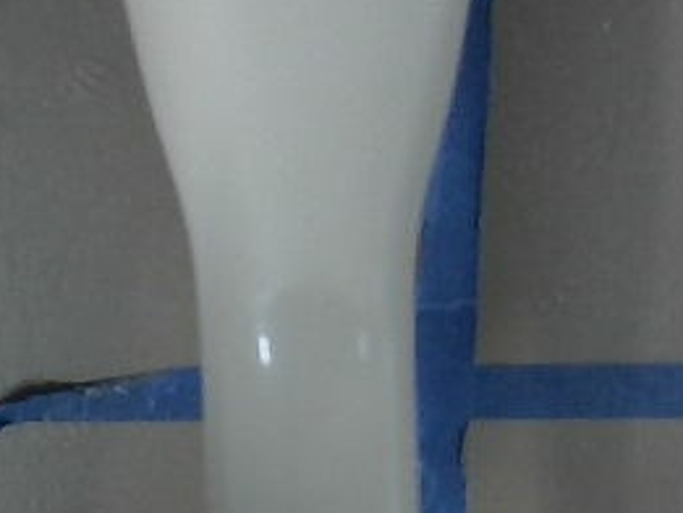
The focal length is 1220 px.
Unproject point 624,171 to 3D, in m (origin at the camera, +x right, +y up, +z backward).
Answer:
(0.042, 0.013, -0.190)

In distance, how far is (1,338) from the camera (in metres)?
0.193

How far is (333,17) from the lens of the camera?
12.2cm

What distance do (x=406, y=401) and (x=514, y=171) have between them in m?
0.064

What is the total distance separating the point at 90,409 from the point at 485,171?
0.074 m

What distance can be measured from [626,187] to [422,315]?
0.036 m

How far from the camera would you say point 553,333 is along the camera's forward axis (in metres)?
0.198

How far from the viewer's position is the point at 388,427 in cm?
13.1

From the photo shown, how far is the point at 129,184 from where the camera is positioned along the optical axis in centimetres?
18.6

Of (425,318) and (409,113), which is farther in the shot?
(425,318)

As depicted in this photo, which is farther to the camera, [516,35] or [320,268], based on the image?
[516,35]

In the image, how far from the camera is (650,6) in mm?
182

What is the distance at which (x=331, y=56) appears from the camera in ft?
0.402

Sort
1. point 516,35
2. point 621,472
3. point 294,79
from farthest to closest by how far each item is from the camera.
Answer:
point 621,472 → point 516,35 → point 294,79

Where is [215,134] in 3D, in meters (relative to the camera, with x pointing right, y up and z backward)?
(-0.013, 0.013, -0.126)

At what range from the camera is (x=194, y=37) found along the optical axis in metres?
0.124

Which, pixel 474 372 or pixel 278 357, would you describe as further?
pixel 474 372

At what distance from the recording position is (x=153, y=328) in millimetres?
194

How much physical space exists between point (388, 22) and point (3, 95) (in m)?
0.079

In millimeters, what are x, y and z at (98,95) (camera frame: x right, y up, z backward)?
(-36, 24, -181)

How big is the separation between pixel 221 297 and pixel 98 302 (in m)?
0.067

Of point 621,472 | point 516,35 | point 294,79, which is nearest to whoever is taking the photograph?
point 294,79
